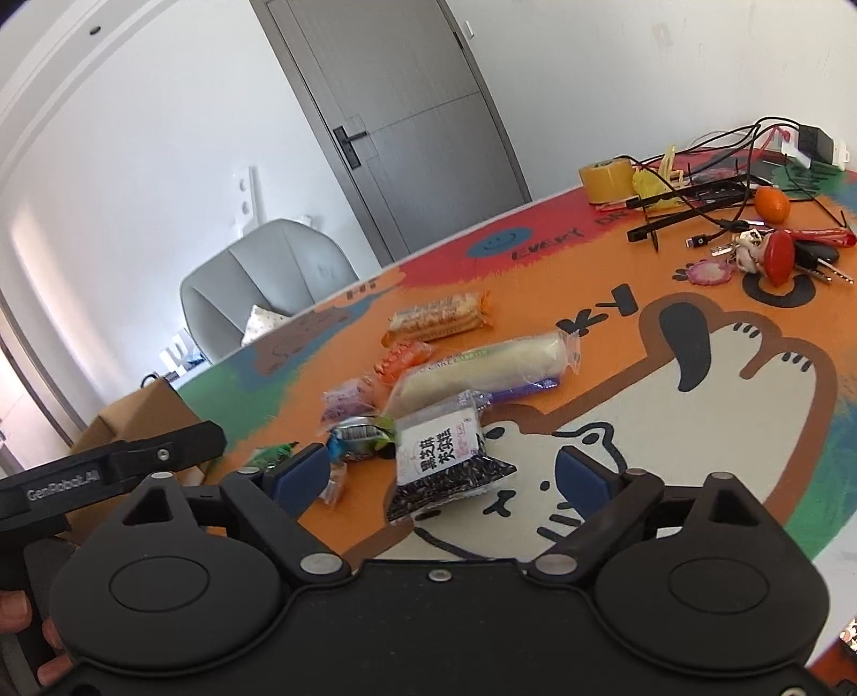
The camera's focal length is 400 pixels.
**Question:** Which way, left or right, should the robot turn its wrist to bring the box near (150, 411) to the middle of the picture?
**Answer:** left

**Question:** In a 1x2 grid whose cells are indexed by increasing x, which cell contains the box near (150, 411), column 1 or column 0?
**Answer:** column 0

